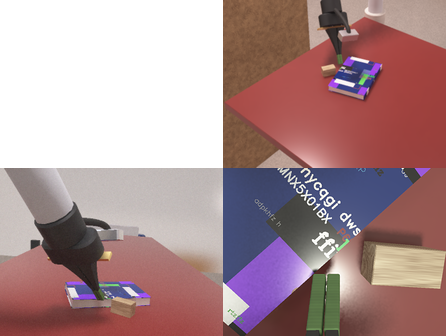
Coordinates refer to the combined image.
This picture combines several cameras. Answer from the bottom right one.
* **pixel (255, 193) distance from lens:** 0.111 meters
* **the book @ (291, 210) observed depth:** 0.114 meters
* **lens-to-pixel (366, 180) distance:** 0.116 meters
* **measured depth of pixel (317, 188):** 0.114 meters
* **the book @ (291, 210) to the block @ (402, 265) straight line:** 0.071 meters
